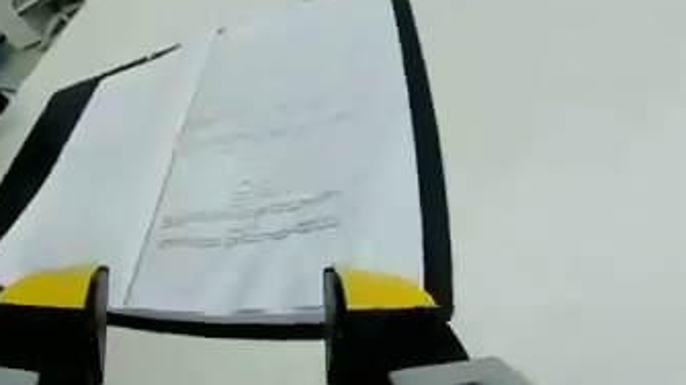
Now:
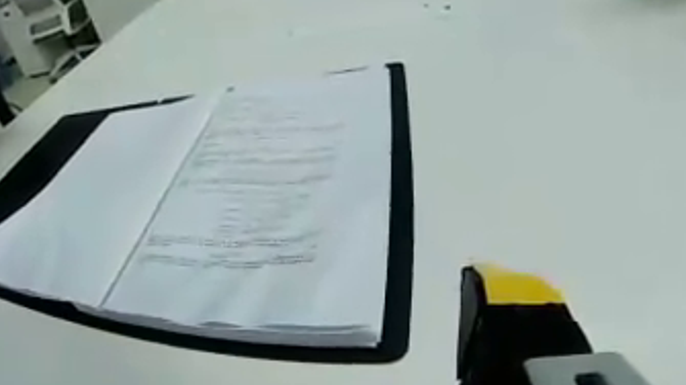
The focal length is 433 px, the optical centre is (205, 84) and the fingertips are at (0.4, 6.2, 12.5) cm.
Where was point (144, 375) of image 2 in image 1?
[183, 373]
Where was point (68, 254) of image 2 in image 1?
[83, 250]
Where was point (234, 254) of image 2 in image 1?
[254, 226]
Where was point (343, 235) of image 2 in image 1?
[367, 186]
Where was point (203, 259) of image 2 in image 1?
[223, 236]
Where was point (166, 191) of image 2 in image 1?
[172, 161]
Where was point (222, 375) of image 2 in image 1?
[263, 363]
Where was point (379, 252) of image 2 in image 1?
[410, 202]
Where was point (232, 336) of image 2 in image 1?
[268, 321]
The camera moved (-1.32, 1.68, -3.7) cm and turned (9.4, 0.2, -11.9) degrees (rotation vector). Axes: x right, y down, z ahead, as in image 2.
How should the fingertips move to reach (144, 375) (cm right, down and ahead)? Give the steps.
In image 1: (183, 373)
Lens distortion: noticeable, but triangulation still works here
With the camera's turn undone = (183, 373) rotated by (-9.4, -0.2, 11.9) degrees = (103, 476)
Disparity in y = 476 − 375 = 101 px
Pixels from centre = 476 − 84 = 392 px
Depth = (focal length × move down − pixels from centre × move ahead) / disparity = (433 × 1.68 − 392 × (-3.7)) / 101 = (727.44 − (-1450.4)) / 101 = 2177.84 / 101 = 21.6 cm
Right of the camera ≈ -3.7 cm
Down from the camera ≈ 17.6 cm
From the fingertips = (right, down, depth) − fingertips = (-3.7, 17.6, 21.6) − (0.4, 6.2, 12.5) = (-4.1, 11.4, 9.1) cm
Would the fingertips close on that exact spot? no
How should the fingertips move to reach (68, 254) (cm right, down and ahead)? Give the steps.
In image 1: (83, 250)
Lens distortion: too large to triangulate
Estimated depth ≈ 33.4 cm
Right of the camera ≈ -11.6 cm
Down from the camera ≈ 14.5 cm
From the fingertips = (right, down, depth) − fingertips = (-11.6, 14.5, 33.4) − (0.4, 6.2, 12.5) = (-12.0, 8.3, 20.9) cm
Would the fingertips close on that exact spot? no
